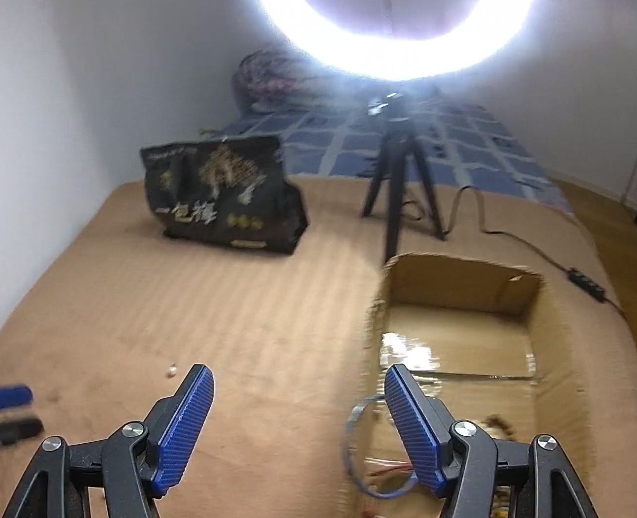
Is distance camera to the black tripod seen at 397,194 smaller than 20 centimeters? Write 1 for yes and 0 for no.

0

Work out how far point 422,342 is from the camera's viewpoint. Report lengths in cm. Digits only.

26

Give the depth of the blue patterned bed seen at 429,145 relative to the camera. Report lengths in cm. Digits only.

70

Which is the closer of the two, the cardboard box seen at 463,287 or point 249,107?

cardboard box seen at 463,287

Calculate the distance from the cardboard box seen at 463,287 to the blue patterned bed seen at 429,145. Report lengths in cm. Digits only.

56

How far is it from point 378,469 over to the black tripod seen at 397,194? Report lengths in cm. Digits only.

26

